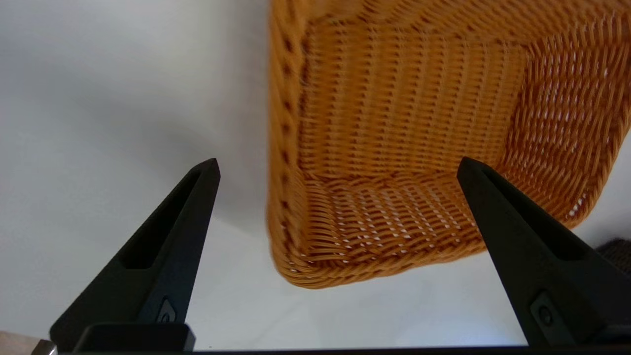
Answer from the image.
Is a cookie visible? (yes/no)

no

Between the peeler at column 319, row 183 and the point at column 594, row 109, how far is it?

The camera can't see the peeler from here.

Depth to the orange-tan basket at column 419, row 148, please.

10.8 inches

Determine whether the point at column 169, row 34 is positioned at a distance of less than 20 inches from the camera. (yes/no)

yes

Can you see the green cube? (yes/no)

no

